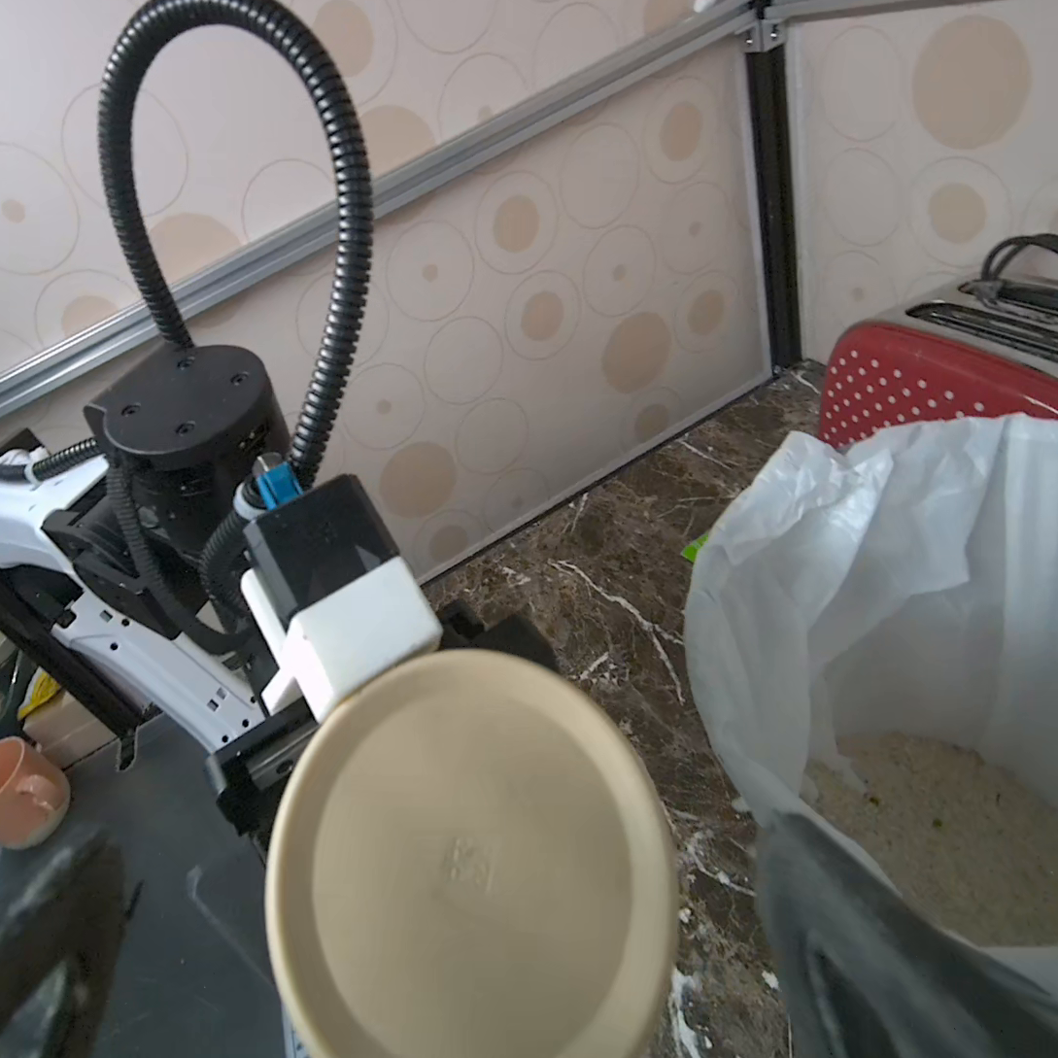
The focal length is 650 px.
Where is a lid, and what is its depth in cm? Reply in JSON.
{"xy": [471, 864], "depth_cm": 12.6}
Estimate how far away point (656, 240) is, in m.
0.82
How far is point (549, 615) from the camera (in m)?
0.74
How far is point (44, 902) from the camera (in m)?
0.08
